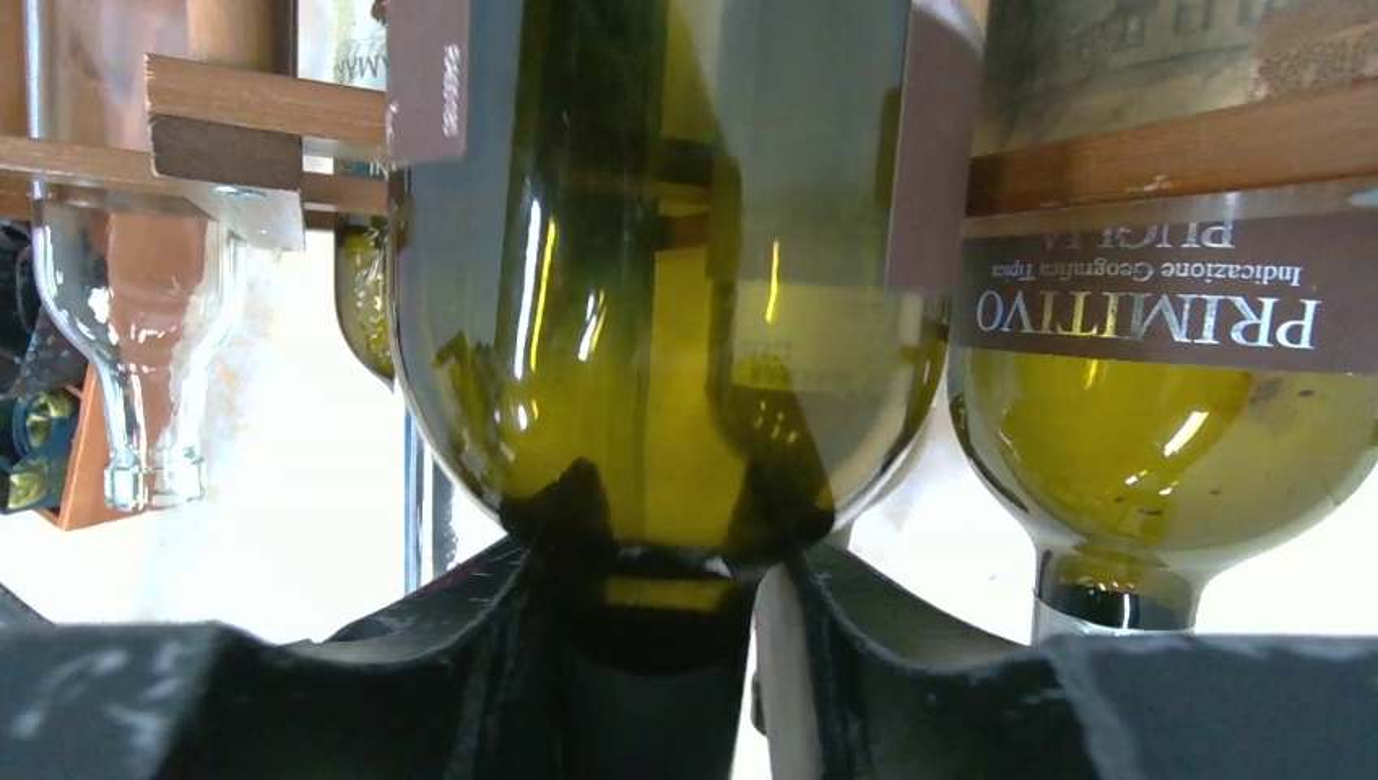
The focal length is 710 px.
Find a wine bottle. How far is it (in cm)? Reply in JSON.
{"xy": [667, 285], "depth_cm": 8.6}
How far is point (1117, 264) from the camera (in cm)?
11.1
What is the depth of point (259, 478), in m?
0.429
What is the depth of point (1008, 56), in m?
0.122
